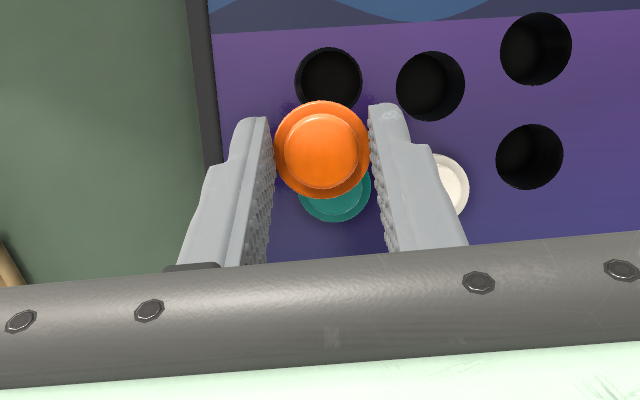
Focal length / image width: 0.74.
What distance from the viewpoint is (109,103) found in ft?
0.875

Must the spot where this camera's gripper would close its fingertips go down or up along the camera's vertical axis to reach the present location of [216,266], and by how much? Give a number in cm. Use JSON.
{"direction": "down", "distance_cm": 3.5}

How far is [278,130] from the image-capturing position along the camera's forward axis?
0.523ft

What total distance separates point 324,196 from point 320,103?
32 millimetres

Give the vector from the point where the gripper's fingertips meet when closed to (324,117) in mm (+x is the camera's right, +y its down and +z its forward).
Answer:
(1, -5, -8)

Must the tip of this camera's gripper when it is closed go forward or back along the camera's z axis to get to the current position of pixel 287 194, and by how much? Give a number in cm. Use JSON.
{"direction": "forward", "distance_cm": 5.8}

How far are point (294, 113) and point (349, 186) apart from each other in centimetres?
3.1

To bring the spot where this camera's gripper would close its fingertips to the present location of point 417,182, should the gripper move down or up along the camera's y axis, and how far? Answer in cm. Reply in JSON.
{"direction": "down", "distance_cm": 1.7}

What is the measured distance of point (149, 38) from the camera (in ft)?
0.843

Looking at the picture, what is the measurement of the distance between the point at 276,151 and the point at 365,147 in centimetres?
3.0

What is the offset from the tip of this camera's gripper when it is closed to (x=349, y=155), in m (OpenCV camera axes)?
(0.010, 0.007, -0.005)

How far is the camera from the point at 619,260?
0.234 feet

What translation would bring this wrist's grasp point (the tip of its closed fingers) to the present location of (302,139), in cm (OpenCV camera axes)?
(-0.6, 0.2, -0.6)

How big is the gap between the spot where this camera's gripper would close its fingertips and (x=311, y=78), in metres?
0.087

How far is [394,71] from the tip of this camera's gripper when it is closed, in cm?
6.3

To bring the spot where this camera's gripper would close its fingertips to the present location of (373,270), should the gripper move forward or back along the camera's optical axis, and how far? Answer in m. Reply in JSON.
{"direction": "back", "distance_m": 0.087}

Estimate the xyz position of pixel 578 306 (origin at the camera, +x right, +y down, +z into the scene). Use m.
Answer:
(0.036, 0.015, 0.065)

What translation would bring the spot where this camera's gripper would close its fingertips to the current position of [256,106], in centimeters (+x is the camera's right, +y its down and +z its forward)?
(-2.8, -2.0, 4.8)

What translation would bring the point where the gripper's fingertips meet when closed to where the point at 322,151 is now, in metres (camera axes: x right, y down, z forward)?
(0.001, 0.006, -0.006)

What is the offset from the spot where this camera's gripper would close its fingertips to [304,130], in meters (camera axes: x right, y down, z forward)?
(-0.005, -0.001, -0.007)
